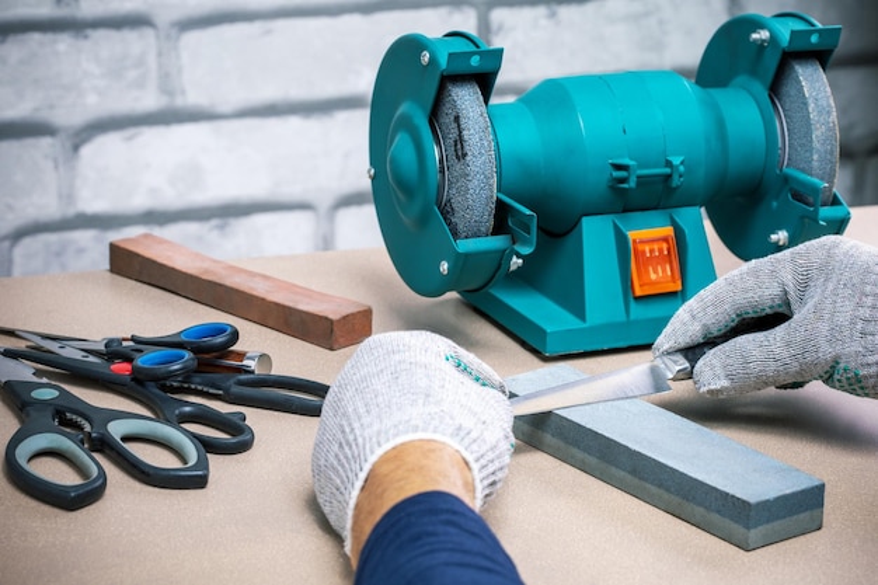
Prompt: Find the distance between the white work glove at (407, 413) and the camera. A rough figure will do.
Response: That's 82cm.

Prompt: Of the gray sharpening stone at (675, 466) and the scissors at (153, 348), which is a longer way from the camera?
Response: That's the scissors.

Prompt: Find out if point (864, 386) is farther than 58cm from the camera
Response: yep

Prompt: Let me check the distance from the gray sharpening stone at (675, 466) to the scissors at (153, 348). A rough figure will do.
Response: Straight line: 34cm.

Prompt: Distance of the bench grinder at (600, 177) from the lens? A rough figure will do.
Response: The camera is 110cm from the bench grinder at (600, 177).

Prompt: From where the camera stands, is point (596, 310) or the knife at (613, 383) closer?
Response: The knife at (613, 383) is nearer the lens.

